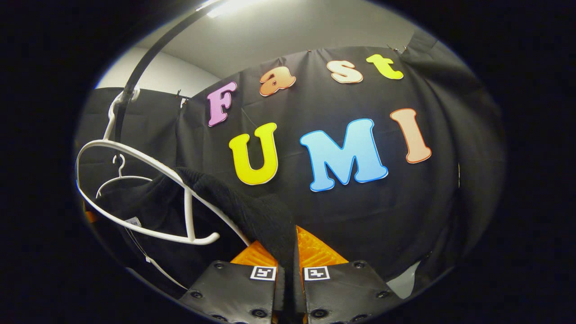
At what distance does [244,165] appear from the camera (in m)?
0.687

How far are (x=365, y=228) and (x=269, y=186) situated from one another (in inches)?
18.59

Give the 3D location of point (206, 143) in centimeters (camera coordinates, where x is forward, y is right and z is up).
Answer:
(78.4, -51.6, 15.3)

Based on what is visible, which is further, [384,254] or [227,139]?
[227,139]

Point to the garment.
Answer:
(234,207)

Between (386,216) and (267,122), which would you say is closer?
(386,216)

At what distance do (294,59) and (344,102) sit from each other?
0.518m

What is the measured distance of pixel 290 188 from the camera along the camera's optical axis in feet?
1.979

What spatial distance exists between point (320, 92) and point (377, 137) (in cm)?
36.6

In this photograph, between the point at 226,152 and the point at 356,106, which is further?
the point at 226,152

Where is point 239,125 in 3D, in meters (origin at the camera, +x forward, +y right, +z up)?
(0.731, -0.272, 0.249)

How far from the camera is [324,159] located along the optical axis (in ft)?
1.897

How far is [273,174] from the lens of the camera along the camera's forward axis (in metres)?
0.634

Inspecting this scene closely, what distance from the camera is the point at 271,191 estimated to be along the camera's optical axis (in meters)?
0.625

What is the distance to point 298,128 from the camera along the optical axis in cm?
62.7

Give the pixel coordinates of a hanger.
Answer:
(119, 177)

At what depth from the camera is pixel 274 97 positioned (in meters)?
0.688

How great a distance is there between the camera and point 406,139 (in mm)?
466

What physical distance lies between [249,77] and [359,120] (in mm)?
753
